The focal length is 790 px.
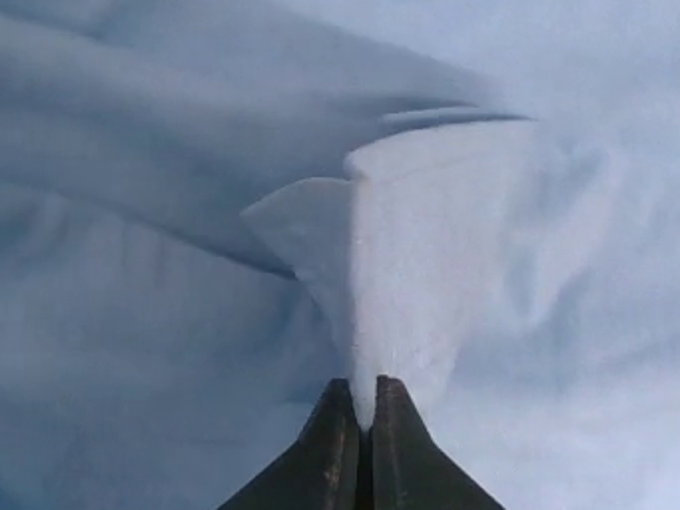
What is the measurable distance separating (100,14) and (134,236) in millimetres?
51

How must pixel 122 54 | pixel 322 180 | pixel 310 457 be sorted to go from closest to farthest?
pixel 310 457 < pixel 122 54 < pixel 322 180

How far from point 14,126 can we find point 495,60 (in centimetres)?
12.2

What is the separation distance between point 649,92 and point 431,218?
3.11 inches

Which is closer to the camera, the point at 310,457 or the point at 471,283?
the point at 310,457

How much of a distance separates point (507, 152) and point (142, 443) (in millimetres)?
127

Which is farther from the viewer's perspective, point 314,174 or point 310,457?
point 314,174

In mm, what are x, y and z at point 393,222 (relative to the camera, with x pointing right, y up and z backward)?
(15, 9, -212)

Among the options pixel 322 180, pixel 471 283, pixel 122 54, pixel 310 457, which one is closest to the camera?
pixel 310 457

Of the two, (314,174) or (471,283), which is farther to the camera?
(471,283)

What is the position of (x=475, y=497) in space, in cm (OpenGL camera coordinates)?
(1.5, -2.7, -8.7)

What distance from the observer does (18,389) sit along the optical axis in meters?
0.191

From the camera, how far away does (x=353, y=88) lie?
0.203m

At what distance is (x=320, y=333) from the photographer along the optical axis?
0.718 feet

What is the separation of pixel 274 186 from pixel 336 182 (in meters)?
0.016

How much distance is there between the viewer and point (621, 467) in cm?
27.4

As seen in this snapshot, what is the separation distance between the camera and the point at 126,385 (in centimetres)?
20.3

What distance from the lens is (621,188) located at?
23.9 centimetres

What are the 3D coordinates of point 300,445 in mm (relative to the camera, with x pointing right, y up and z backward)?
(-5, -26, -107)

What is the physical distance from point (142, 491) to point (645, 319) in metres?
0.167

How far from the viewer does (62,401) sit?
0.644ft

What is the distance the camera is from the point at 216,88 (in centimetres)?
19.2

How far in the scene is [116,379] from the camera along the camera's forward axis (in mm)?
201
